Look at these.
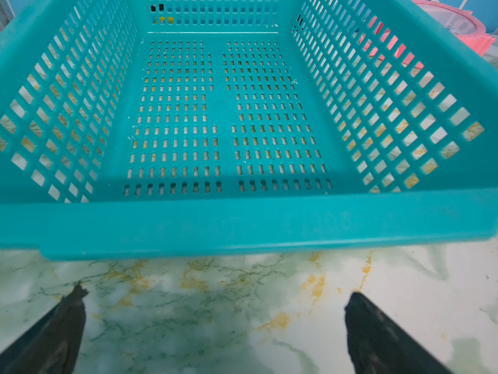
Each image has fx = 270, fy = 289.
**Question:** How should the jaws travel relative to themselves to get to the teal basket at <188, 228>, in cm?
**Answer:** Estimate: 0.7 cm to the left, 3.1 cm up and 0.3 cm forward.

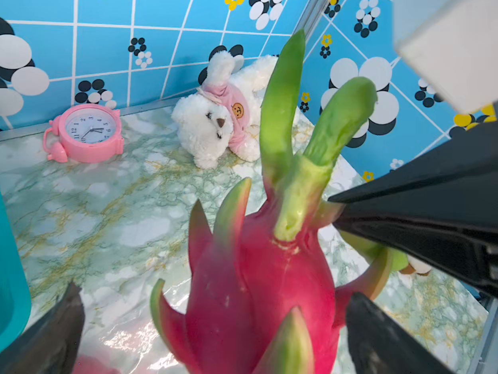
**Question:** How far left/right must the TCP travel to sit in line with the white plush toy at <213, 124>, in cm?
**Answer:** Roughly 0.7 cm to the right for the white plush toy at <213, 124>.

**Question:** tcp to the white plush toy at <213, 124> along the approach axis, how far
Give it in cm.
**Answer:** Approximately 42.4 cm.

